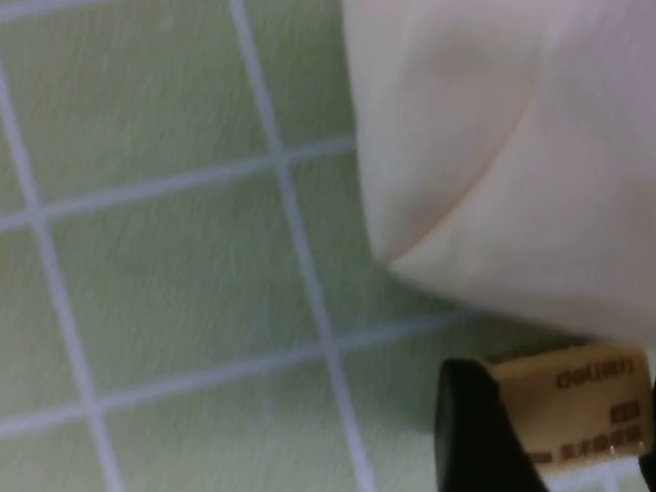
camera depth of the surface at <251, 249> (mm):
133
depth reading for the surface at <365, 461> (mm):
133
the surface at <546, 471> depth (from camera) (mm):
113
